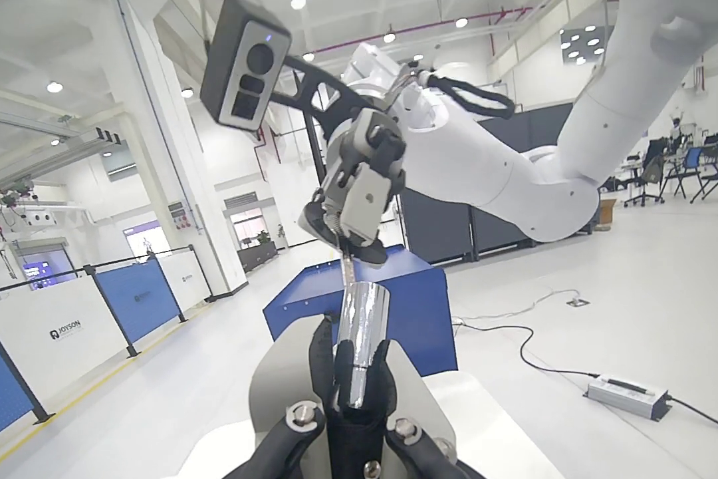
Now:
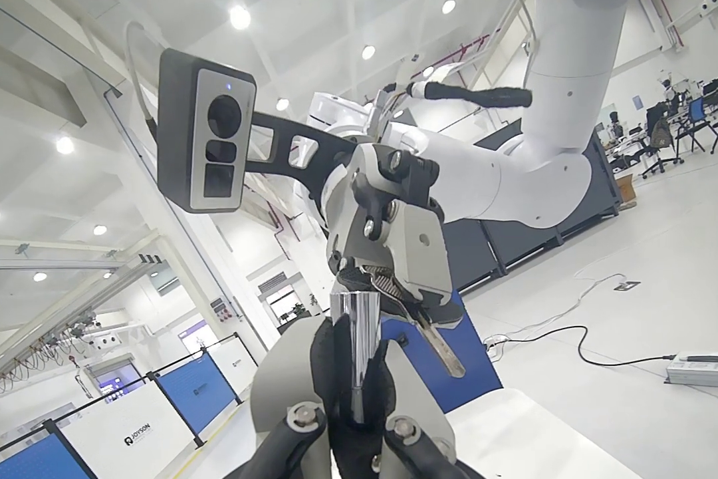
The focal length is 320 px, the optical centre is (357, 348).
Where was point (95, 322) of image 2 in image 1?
[31, 194]
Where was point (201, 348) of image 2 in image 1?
[148, 253]
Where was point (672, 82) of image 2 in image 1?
[681, 121]
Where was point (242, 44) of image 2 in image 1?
out of view
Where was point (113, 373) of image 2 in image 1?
[41, 256]
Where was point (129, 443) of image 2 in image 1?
[55, 337]
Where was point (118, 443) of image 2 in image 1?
[42, 334]
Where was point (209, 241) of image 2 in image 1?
[180, 134]
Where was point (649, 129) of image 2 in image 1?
[646, 161]
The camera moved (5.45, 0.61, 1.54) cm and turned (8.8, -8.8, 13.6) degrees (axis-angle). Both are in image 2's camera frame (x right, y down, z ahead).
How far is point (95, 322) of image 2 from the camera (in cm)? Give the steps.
In image 1: (31, 194)
Lens distortion: too large to triangulate
Depth ~ 665.5 cm
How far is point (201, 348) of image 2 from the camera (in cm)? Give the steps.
In image 1: (148, 253)
Lens distortion: small
With the camera's turn undone = (148, 253) rotated by (-8.8, 8.8, -13.6) degrees = (206, 350)
Disparity in x = 206 - 201 = 5 px, too small to triangulate
Depth ~ 540.4 cm
